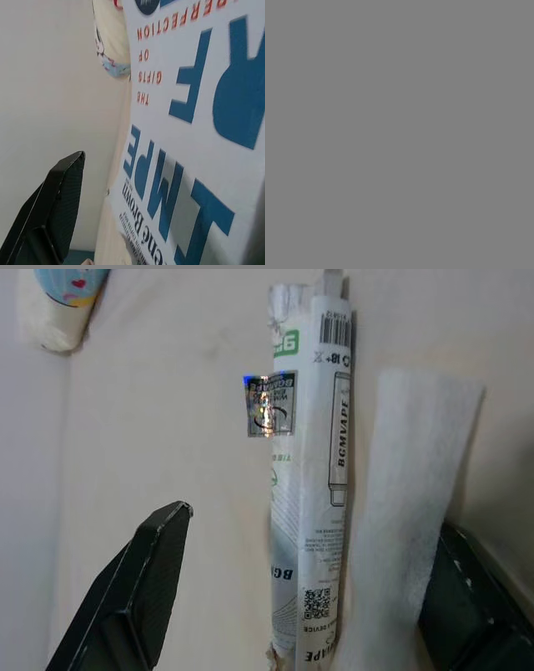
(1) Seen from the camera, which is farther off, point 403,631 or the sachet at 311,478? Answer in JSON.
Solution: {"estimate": "sachet at 311,478"}
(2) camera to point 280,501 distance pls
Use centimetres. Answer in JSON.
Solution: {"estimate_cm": 10.9}
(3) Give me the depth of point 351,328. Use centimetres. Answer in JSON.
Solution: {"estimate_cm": 11.1}
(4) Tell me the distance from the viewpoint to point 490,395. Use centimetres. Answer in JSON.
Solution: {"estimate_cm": 7.8}
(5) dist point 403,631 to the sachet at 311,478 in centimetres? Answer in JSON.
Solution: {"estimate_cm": 4.8}
